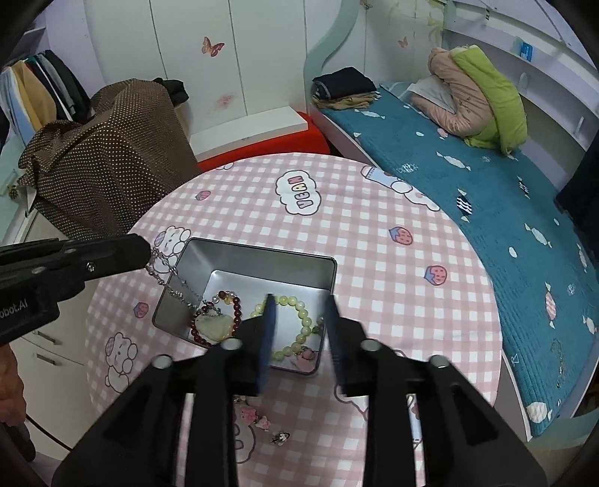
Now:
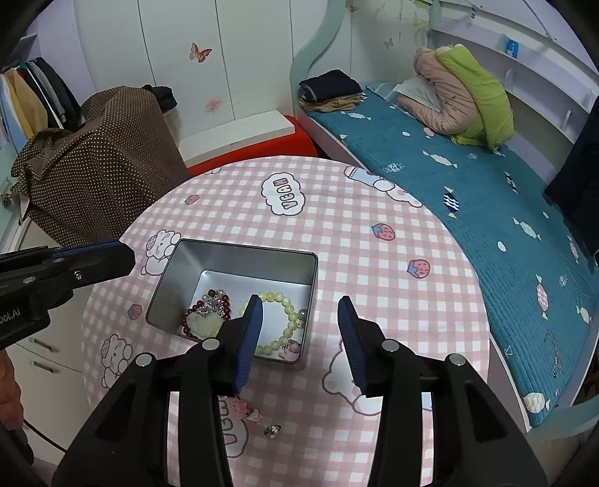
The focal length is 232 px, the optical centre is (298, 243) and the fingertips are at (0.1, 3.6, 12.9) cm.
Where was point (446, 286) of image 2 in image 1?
[462, 294]
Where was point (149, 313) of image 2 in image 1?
[156, 312]
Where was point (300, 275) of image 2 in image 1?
[317, 279]
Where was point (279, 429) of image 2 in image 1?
[287, 436]
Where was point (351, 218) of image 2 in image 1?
[368, 220]
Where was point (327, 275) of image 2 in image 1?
[342, 279]
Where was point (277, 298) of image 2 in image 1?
[291, 301]
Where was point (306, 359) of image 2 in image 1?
[319, 366]
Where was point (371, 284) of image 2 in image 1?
[387, 290]
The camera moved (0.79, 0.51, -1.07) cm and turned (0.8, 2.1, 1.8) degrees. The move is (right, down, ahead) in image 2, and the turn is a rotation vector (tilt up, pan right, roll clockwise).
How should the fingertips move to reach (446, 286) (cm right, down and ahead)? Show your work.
Same point in image 1: (462, 294)
Lens distortion: too large to triangulate
Estimated depth ≈ 23.3 cm
Right of the camera ≈ 17.7 cm
Down from the camera ≈ 5.2 cm
From the fingertips = (right, down, depth) - fingertips = (17.7, 5.2, 23.3) - (0.1, 3.6, 12.9) = (17.6, 1.6, 10.4) cm
If I closed now, would that point be between the fingertips? no
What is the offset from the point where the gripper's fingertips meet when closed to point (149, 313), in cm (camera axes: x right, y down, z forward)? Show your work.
Same point in image 1: (156, 312)
Lens distortion: too large to triangulate
Estimated depth ≈ 17.1 cm
Right of the camera ≈ -13.6 cm
Down from the camera ≈ 6.3 cm
From the fingertips = (right, down, depth) - fingertips = (-13.6, 6.3, 17.1) - (0.1, 3.6, 12.9) = (-13.7, 2.7, 4.2) cm
If I closed now, would that point be between the fingertips? no
